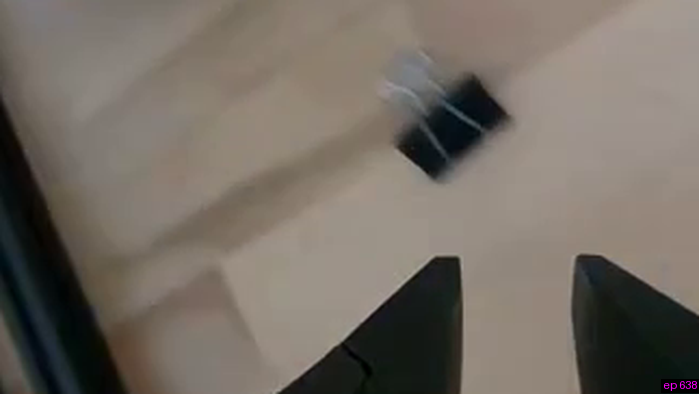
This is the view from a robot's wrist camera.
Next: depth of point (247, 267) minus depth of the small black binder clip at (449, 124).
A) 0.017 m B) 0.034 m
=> B) 0.034 m
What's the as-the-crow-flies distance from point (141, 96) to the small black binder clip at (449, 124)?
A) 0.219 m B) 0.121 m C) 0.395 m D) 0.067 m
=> B) 0.121 m
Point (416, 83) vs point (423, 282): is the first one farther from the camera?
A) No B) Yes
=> B) Yes
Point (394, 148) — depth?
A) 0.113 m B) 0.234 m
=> B) 0.234 m
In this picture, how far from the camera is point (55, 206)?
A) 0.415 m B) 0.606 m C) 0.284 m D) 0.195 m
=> C) 0.284 m
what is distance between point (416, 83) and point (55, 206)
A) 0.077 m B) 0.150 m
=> B) 0.150 m
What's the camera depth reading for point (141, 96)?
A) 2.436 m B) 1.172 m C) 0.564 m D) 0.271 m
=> D) 0.271 m
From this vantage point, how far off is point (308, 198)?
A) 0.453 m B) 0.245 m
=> B) 0.245 m
